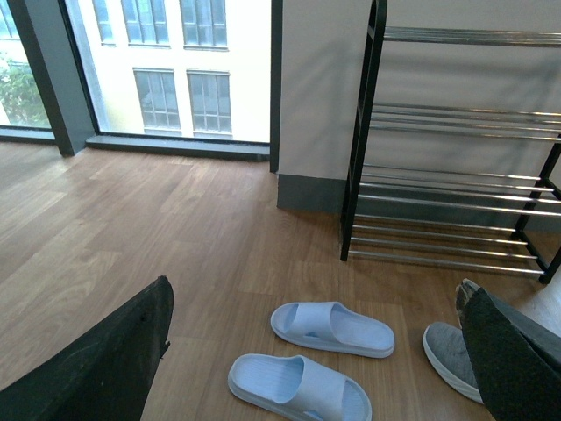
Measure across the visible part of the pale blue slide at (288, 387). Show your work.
Real size ≈ 21.2 cm
Endpoints: (228, 386), (362, 389)
Size in the image = √((362 - 228)² + (389 - 386)²) = 134 px
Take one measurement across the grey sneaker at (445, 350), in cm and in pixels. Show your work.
Real size ≈ 12.4 cm
Endpoints: (437, 322), (458, 391)
Size in the image = √((458 - 437)² + (391 - 322)²) = 72 px
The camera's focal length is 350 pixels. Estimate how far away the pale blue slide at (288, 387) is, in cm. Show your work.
Depth = focal length · real size / size in the image = 350 · 21.2 / 134 = 55.4 cm
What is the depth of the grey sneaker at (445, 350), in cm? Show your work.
Depth = focal length · real size / size in the image = 350 · 12.4 / 72 = 60.3 cm
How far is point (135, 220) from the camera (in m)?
0.993
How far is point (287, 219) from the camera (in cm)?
99.4
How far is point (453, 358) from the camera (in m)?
0.606
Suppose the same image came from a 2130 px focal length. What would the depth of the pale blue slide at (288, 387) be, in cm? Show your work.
Depth = focal length · real size / size in the image = 2130 · 21.2 / 134 = 337.0 cm
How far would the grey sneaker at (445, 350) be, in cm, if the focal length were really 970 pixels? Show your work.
Depth = focal length · real size / size in the image = 970 · 12.4 / 72 = 167.1 cm
